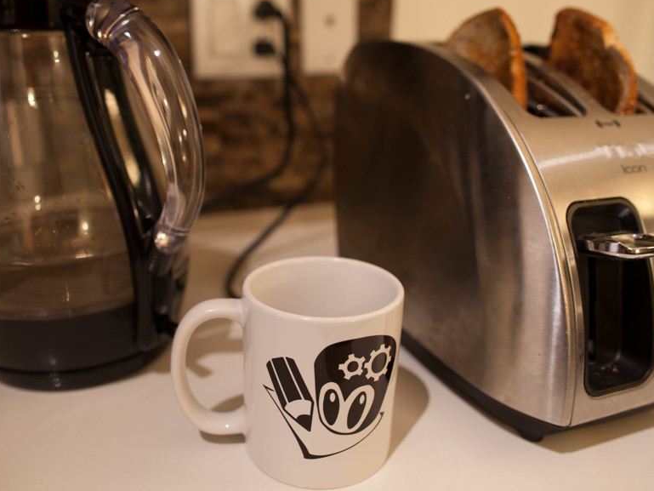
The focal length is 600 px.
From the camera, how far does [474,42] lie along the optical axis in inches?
18.9

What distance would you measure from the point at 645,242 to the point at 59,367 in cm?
39

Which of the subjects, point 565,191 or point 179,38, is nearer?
point 565,191

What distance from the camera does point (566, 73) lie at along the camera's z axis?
0.50 m

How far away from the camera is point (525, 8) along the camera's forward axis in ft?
2.97

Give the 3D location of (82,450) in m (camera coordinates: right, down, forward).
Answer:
(-0.16, 0.13, 0.38)

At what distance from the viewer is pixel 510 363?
39 centimetres

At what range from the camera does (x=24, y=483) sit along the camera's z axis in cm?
35

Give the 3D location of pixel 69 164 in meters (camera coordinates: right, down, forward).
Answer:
(-0.18, -0.06, 0.41)

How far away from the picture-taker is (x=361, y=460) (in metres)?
0.36

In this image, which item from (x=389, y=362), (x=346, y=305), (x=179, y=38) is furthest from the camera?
(x=179, y=38)

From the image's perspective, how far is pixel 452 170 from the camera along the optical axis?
1.38 feet

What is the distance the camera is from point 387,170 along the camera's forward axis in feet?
1.63

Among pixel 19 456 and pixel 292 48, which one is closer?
pixel 19 456

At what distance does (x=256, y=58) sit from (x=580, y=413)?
0.59 meters

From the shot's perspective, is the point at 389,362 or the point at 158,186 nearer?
the point at 389,362

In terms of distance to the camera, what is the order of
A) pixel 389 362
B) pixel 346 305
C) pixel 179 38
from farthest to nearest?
pixel 179 38, pixel 346 305, pixel 389 362

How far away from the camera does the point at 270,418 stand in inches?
14.0

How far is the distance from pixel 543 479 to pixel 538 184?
0.18 meters

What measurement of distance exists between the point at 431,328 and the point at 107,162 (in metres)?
0.26

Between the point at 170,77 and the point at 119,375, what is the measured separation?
228 millimetres

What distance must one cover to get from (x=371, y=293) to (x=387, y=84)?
7.3 inches

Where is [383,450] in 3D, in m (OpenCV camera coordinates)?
(0.03, 0.13, 0.38)
